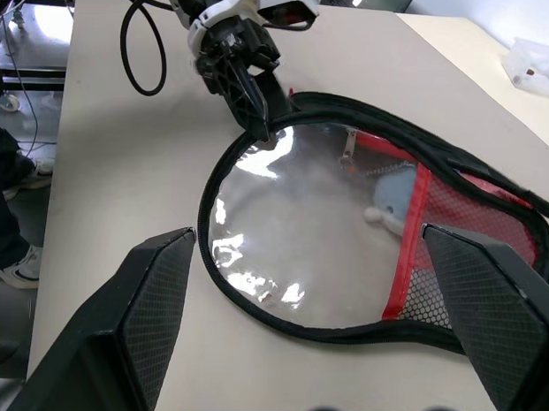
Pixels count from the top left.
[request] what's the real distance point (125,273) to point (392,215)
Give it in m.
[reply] Roughly 0.284 metres.
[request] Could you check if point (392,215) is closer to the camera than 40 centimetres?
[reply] yes
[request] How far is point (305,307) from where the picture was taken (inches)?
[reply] Estimated at 10.1 inches.
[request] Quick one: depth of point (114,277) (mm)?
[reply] I'd say 70 millimetres.
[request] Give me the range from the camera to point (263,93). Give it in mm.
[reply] I'd estimate 295 millimetres.
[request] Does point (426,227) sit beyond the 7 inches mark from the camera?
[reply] no
